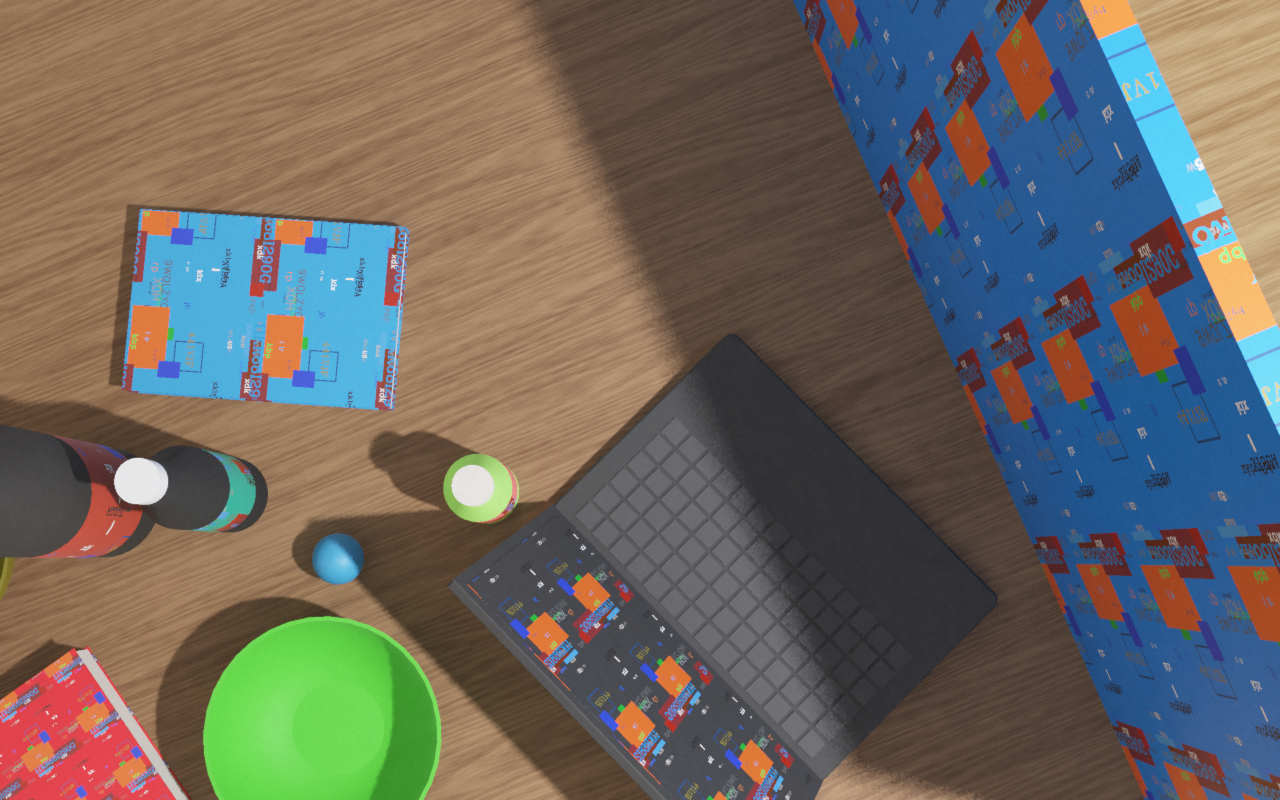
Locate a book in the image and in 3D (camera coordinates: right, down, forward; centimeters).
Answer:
[266,309], at (-29.7, -7.2, 126.4)

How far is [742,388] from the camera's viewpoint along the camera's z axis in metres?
1.26

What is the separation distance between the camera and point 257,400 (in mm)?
1275

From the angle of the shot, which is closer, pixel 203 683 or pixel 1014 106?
pixel 1014 106

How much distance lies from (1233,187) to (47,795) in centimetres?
174.3

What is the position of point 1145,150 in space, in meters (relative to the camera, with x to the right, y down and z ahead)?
(0.234, -0.115, 0.734)

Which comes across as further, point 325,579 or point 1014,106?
point 325,579

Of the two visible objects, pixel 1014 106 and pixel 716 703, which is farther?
pixel 716 703

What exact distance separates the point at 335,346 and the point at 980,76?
1.883 feet

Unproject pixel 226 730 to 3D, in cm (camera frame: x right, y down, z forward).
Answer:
(-31.5, 25.2, 121.1)

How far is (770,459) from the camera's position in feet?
4.12

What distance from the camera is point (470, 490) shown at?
1160 millimetres

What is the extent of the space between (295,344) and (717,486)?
35.3cm

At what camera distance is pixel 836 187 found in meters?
1.29

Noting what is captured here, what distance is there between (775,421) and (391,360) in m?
0.31

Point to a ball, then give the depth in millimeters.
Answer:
(338, 559), 1224 millimeters

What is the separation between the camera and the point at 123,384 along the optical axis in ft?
4.13

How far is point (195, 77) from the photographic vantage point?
1303mm

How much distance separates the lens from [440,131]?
129.7 cm
